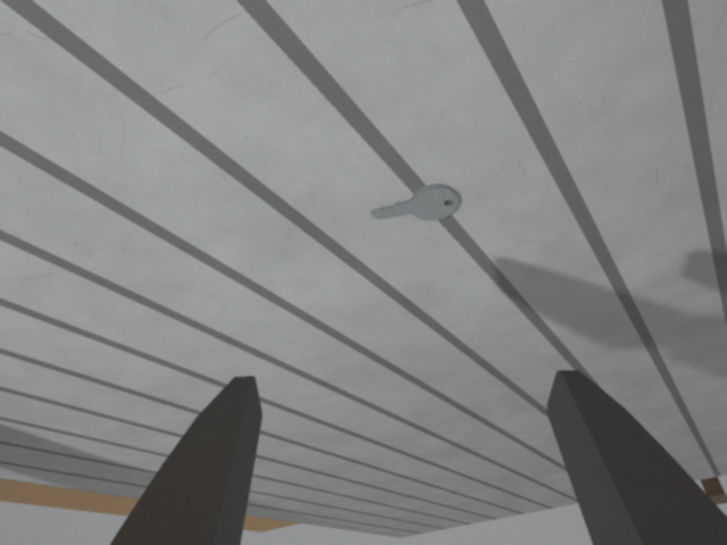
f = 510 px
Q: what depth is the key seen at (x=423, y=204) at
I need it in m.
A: 0.228
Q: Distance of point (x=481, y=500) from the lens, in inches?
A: 31.4
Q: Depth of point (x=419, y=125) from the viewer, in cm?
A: 19.6
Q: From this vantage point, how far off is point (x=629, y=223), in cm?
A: 25.6
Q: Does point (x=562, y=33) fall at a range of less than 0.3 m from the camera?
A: Yes.
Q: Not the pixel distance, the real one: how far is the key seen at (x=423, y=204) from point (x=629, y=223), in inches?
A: 4.4
